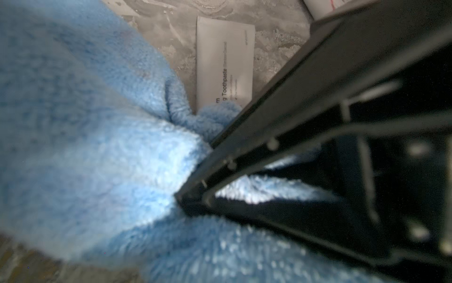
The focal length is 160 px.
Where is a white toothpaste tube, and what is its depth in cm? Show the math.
Location: (225, 38)
Opposite edges: (196, 64), (253, 64)
Span in the image = 253 − 196 = 57 px
Actual span ≈ 4.9 cm
Depth = focal length × actual span ÷ span in the image = 160 × 4.9 ÷ 57 = 13.8 cm
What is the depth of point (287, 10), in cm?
16.6
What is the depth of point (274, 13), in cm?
16.0
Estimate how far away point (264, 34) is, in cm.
15.0
